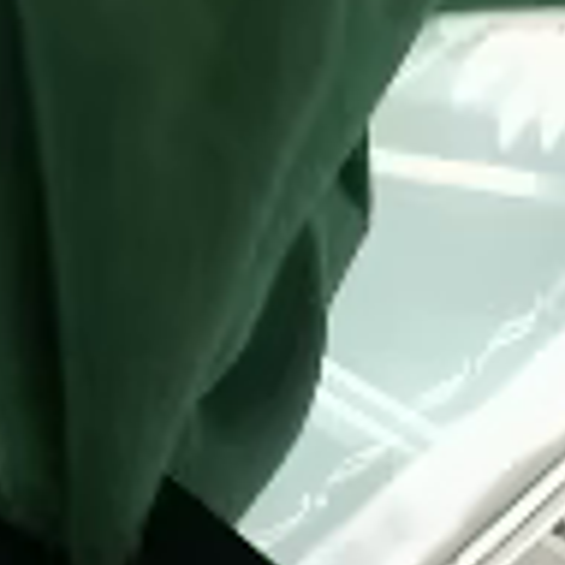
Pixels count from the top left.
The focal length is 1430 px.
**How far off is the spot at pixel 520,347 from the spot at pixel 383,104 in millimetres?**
126mm

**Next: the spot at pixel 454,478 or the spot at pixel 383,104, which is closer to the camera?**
The spot at pixel 383,104

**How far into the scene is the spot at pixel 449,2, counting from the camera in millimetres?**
378mm

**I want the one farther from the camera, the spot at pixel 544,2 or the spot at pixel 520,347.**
The spot at pixel 520,347

